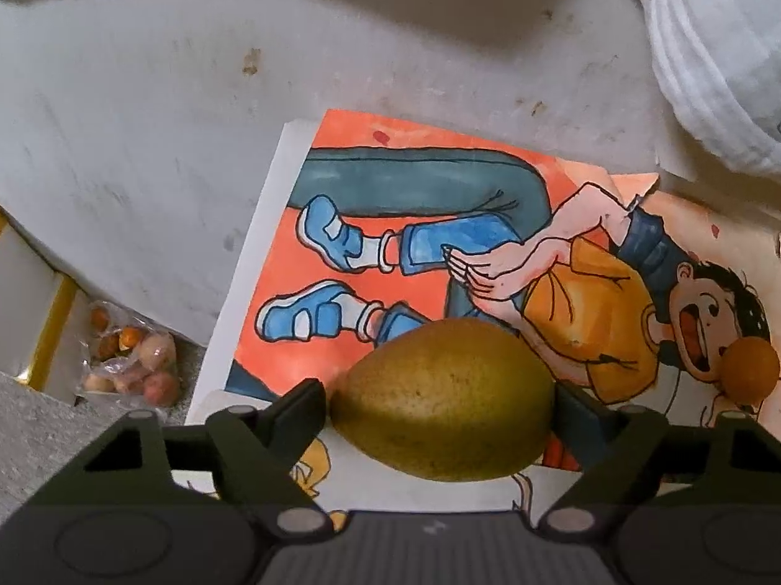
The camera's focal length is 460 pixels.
Question: Longest visible extent of the pear seen at (x=442, y=401)? Round it.
Answer: 7 centimeters

Question: From the camera's point of view, which is nearer: the pear seen at (x=442, y=401) or the cartoon poster seen at (x=407, y=218)?
Answer: the pear

